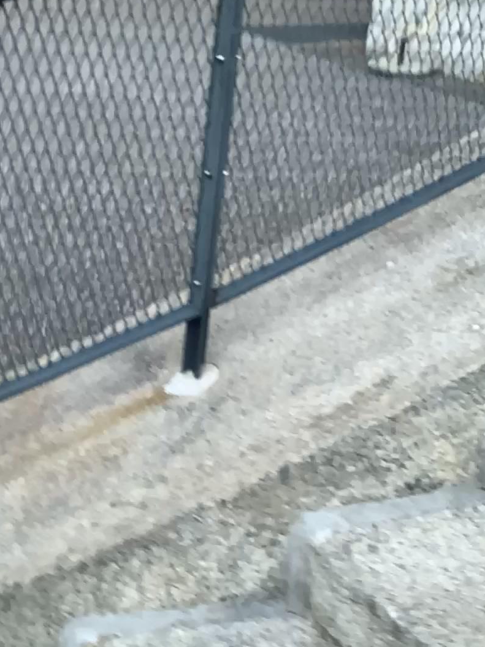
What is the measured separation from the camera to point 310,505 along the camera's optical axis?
1532 mm

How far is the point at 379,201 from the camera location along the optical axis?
69.3 inches

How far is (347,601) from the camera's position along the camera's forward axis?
57.6 inches

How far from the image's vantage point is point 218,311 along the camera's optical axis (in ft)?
6.04

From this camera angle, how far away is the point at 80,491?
1.55m

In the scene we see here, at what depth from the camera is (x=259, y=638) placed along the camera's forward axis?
1.48 m

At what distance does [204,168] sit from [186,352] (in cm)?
36

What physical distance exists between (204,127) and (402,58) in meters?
0.36

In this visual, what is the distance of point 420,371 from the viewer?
156cm

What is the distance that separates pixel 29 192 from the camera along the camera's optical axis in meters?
1.53

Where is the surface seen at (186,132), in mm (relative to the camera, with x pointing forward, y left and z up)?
(1537, 89, 301)

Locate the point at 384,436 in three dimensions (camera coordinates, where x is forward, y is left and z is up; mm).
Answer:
(1543, -214, -169)

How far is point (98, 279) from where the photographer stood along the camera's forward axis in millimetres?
1636

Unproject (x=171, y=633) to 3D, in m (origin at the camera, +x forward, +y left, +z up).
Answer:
(1.48, 0.10, -0.45)
